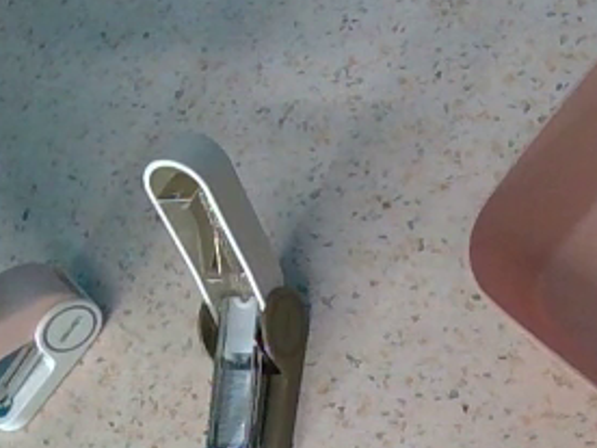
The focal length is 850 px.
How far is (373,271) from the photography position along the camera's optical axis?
0.932 feet

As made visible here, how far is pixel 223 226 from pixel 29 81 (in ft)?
0.645

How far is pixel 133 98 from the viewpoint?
37.3cm

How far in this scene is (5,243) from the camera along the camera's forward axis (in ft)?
1.239

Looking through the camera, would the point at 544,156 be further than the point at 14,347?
No

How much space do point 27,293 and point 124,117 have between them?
0.301 feet

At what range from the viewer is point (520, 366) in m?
0.246

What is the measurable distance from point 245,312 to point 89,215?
0.369 ft

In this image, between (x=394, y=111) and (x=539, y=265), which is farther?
(x=394, y=111)

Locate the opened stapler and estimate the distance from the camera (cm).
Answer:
[234, 386], 27.2 cm

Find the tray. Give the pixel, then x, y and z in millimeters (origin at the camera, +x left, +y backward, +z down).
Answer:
(556, 258), at (-78, -251, 10)

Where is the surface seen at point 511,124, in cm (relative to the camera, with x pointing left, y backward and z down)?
(-7.0, -28.0, -3.2)

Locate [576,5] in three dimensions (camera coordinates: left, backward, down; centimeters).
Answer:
(-9.3, -28.5, -7.2)

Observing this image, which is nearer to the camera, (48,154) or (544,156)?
(544,156)

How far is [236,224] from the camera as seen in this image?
10.14 inches

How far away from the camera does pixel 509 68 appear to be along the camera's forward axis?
289 millimetres

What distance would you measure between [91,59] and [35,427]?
163 millimetres

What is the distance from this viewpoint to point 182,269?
1.063 ft

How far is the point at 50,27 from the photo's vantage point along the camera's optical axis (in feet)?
1.368
